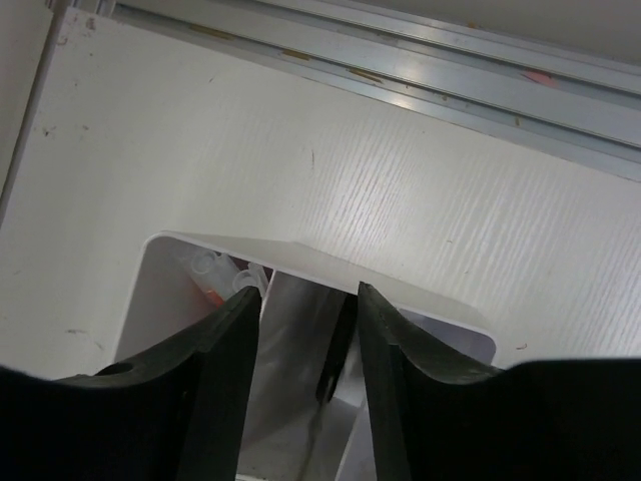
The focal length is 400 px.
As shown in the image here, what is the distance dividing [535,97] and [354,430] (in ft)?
0.756

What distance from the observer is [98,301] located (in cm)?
33.1

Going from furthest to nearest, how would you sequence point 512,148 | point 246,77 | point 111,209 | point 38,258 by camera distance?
point 38,258 → point 111,209 → point 246,77 → point 512,148

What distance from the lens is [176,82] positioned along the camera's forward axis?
31.2cm

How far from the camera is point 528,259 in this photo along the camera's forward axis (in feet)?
0.776

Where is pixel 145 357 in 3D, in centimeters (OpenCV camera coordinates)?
(-3.8, 2.4, 8.3)

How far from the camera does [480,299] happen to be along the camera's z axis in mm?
244

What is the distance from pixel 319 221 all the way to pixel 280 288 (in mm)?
116

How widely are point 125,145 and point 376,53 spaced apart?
0.213 metres

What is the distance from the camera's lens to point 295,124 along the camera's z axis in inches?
11.09

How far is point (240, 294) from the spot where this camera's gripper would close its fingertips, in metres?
0.028

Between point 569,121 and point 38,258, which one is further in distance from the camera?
point 38,258

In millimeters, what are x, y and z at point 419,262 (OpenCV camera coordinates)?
(62, 12, 255)

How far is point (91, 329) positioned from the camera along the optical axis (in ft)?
1.094

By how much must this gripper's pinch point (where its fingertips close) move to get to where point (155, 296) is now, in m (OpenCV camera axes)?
(-0.064, 0.003, 0.015)

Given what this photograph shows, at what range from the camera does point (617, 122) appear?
0.240 m

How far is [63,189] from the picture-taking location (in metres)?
0.344

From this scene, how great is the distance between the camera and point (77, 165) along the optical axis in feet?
1.115

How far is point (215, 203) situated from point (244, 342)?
0.682 feet

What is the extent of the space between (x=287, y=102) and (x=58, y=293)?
260 millimetres

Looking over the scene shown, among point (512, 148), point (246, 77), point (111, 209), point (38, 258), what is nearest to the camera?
point (512, 148)

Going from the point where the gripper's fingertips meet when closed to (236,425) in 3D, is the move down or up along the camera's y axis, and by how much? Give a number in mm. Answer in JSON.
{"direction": "down", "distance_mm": 25}

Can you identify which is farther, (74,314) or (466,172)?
(74,314)

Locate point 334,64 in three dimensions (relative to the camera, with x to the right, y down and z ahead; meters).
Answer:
(0.009, -0.132, 0.292)

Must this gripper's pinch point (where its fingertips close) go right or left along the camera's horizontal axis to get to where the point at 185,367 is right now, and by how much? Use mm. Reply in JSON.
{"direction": "left", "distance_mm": 21}

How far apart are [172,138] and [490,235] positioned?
0.805 ft

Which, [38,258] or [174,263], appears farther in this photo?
[38,258]
